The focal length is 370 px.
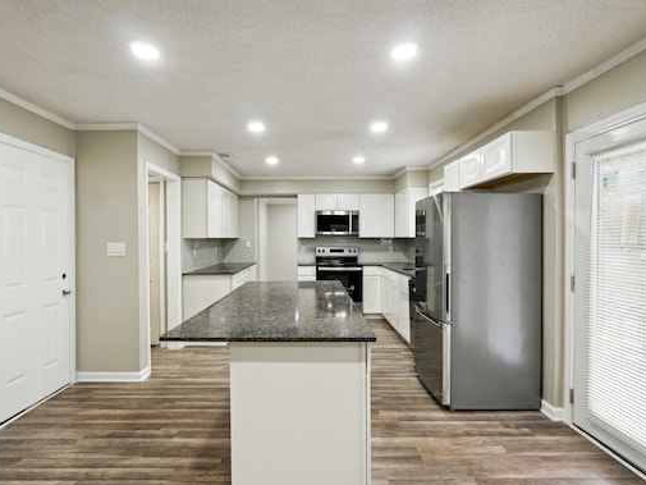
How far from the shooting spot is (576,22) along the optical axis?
194cm

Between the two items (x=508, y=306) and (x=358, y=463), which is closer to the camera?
(x=358, y=463)

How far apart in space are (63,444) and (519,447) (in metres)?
2.99

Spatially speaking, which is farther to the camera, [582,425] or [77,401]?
[77,401]

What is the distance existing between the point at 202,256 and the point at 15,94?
3.19 metres

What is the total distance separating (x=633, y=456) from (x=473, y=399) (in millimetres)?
960

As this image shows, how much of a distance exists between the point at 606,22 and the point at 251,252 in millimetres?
5988

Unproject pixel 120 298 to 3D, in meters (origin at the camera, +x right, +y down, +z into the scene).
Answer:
(-1.93, 0.54, 3.48)

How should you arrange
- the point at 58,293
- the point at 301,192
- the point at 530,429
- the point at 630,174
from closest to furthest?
the point at 630,174
the point at 530,429
the point at 58,293
the point at 301,192

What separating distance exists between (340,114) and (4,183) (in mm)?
2649

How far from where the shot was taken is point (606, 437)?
93.7 inches

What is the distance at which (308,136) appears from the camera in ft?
13.0

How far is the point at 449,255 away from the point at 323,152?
7.78 feet

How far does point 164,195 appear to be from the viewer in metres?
4.67

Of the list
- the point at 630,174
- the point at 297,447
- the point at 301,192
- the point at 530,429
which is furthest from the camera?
the point at 301,192

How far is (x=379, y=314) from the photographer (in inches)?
247

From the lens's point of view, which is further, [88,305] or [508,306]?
[88,305]

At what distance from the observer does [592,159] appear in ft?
8.20

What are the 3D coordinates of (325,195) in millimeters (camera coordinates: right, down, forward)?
(34, -804, 6396)

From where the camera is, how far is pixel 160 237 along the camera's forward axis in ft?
15.2

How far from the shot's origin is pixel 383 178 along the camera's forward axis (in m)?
6.46

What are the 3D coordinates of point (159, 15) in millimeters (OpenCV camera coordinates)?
(-797, -1096, 1815)

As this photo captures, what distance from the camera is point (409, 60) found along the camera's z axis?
2.31 m
